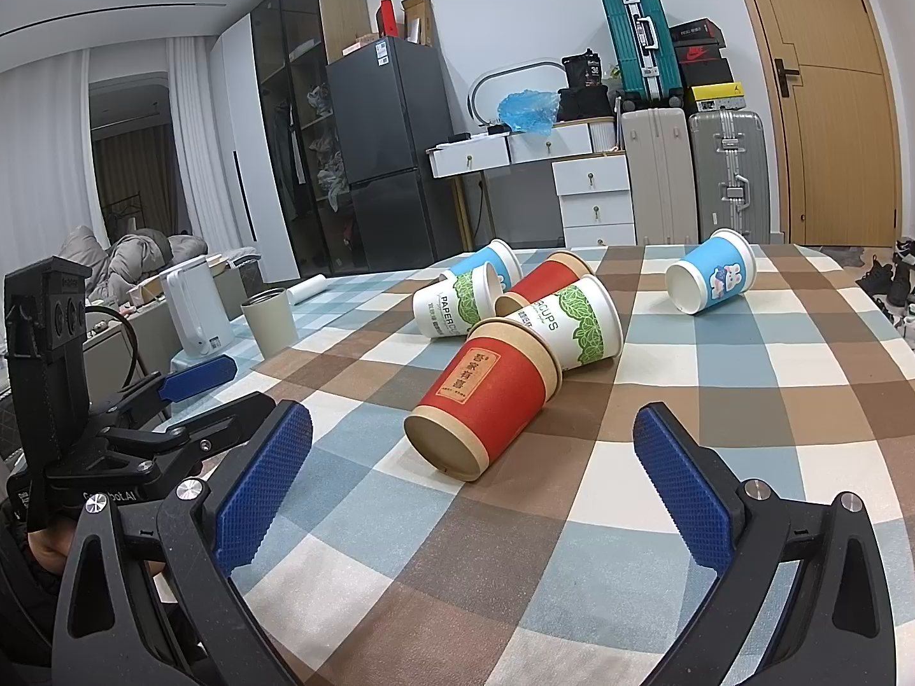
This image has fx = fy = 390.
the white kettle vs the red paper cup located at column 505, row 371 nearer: red paper cup
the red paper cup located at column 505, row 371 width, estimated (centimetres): 6.1
